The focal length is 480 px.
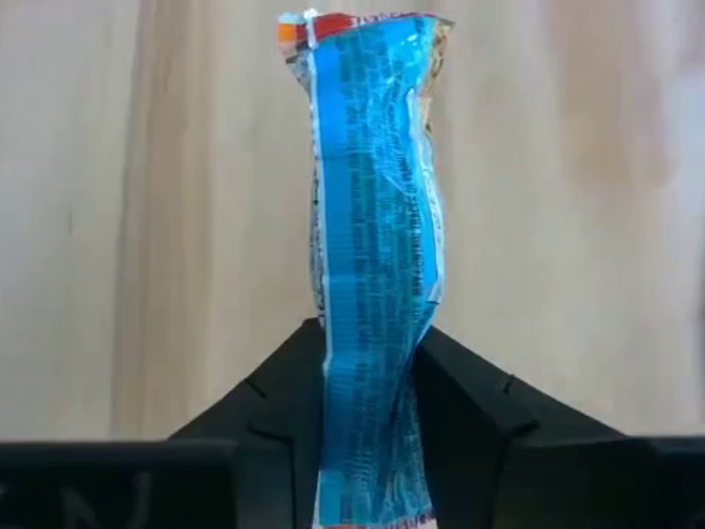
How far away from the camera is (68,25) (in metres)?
0.185

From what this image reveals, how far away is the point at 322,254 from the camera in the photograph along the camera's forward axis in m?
0.089

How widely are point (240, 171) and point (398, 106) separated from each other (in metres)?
0.099

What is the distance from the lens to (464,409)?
0.228 ft

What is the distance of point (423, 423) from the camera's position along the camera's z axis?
8.8 centimetres

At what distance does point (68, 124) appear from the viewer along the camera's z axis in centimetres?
17.6

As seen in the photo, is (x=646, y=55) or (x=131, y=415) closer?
(x=131, y=415)

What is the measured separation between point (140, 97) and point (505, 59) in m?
0.144

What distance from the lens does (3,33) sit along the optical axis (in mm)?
182

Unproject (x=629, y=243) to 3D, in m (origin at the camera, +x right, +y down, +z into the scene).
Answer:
(0.101, -0.008, 0.180)

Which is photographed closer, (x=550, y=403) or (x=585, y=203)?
(x=550, y=403)

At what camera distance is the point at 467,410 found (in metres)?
0.069

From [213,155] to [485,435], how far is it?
14.8 cm

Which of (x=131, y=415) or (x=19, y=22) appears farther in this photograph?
(x=19, y=22)

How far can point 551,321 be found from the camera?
0.172 metres

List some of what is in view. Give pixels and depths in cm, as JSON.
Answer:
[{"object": "red strip", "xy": [331, 27], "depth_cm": 9.6}, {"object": "light-blue granola bar", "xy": [366, 175], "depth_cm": 8.8}]

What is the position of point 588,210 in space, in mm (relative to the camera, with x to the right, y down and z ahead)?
(87, -20, 181)

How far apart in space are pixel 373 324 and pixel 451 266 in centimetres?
9.2
